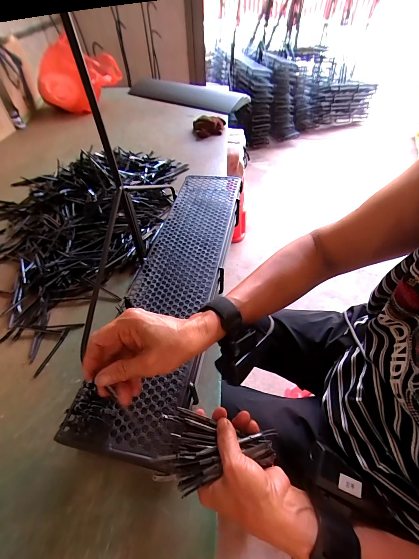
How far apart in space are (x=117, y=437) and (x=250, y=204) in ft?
4.589

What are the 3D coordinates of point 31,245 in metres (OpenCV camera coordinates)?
(-0.422, -0.080, 0.632)

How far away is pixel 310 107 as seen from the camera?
78.94 inches

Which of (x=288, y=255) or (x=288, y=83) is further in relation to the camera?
(x=288, y=83)

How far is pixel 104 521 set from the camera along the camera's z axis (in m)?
0.330

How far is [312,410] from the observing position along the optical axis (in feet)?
1.431

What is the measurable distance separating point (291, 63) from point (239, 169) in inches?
37.57

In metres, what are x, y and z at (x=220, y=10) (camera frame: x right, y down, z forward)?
(0.059, -1.475, 1.466)

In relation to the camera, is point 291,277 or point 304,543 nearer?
point 304,543

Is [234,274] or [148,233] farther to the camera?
[234,274]

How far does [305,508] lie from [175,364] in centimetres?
17.0

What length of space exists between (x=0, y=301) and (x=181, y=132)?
0.786 meters

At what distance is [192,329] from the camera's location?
27.6cm

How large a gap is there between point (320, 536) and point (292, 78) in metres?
2.082

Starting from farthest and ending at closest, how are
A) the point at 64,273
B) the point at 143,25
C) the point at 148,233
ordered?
the point at 143,25
the point at 148,233
the point at 64,273

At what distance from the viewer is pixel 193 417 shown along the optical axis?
0.306 meters

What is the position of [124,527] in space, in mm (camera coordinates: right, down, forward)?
(-103, 301, 324)

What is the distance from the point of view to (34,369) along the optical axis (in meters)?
0.457

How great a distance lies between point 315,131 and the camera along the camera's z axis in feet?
6.757

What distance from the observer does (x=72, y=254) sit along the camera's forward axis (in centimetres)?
57.6

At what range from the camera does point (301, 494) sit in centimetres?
24.7

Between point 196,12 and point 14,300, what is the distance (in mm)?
1507

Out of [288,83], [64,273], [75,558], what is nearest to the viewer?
[75,558]
